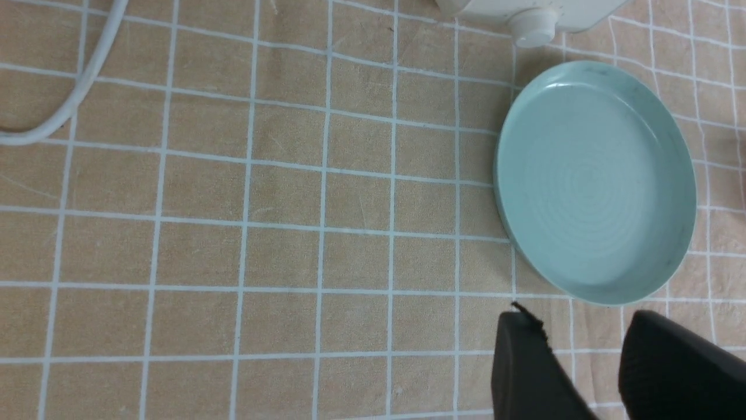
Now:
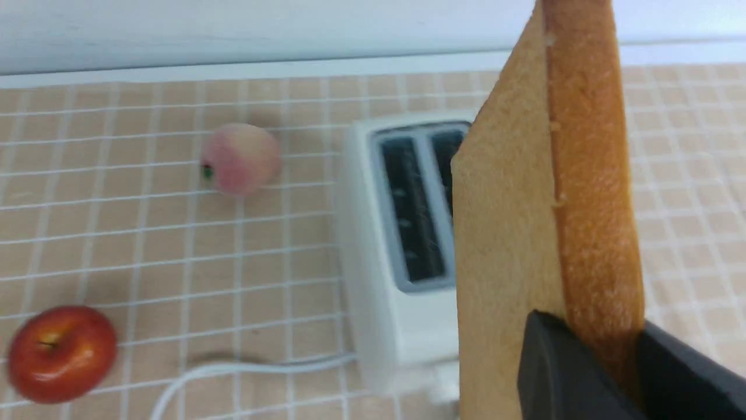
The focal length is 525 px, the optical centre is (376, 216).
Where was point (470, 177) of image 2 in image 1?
out of view
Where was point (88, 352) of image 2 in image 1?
out of view
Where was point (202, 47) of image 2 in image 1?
out of view
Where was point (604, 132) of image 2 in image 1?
out of view
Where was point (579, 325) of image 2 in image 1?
on the gripper
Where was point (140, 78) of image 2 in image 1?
out of view
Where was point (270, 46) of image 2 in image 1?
out of view
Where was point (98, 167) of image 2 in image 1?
out of view
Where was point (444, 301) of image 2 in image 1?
out of view
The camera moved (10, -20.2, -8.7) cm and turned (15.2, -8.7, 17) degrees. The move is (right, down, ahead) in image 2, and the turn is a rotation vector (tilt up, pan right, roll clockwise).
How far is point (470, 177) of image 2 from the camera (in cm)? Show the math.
Match in image 1: out of view, so can't triangulate
Depth ≈ 17.7 cm
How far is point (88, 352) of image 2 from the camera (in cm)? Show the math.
Match in image 1: out of view, so can't triangulate
Depth ≈ 41.7 cm
